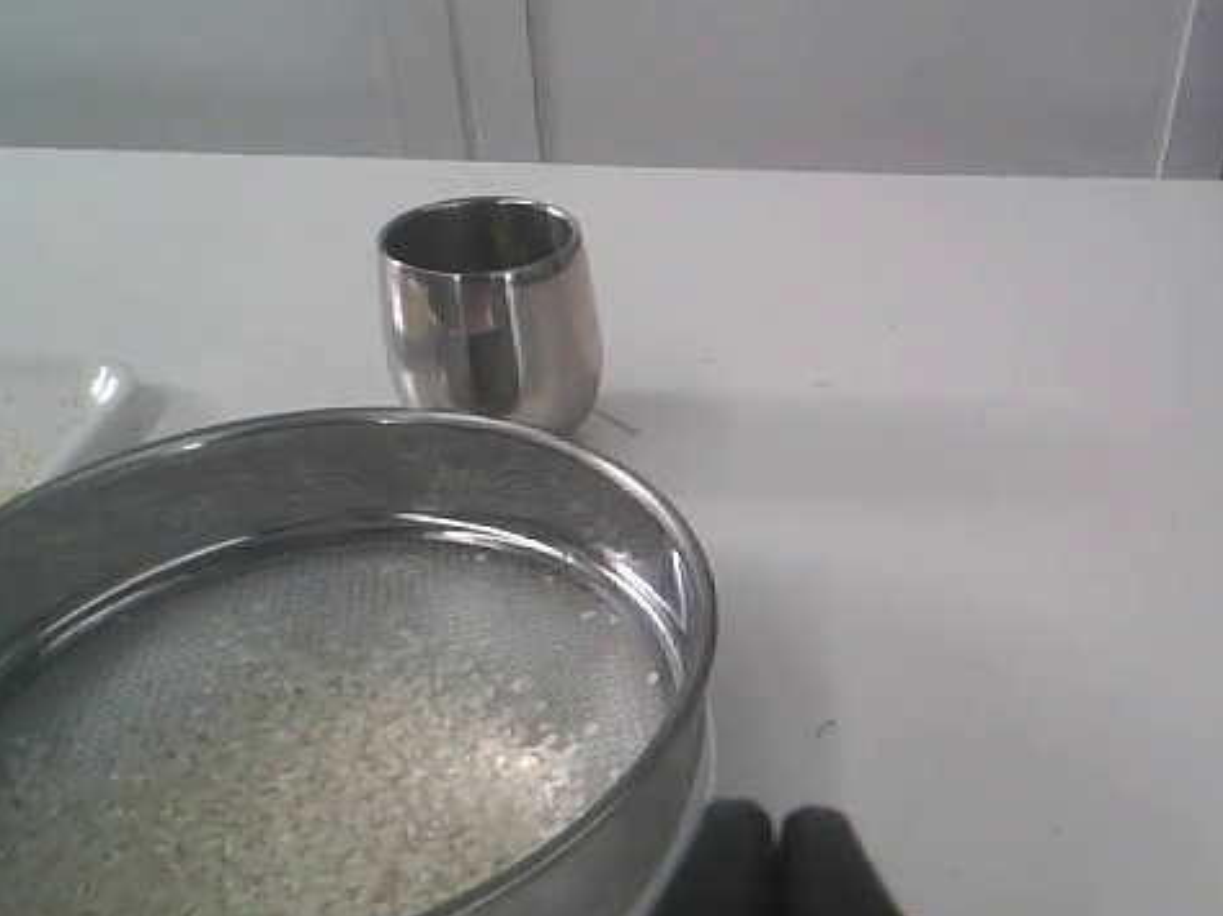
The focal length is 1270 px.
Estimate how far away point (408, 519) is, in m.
0.43
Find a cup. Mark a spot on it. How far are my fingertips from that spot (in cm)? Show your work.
Where the fingertips would meet: pixel (770, 896), depth ≈ 12.0 cm
Cup: pixel (483, 277), depth ≈ 42.2 cm
Forward = object depth - fingertip depth = 42.2 - 12.0 = 30.2 cm
Right of the fingertips ≈ -9.6 cm
Down from the fingertips ≈ -12.5 cm
Straight-line distance = √(forward² + right² + down²) = √(30.2² + (-9.6)² + (-12.5)²) = 34.1 cm
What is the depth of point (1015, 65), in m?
1.09
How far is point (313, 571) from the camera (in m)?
0.41
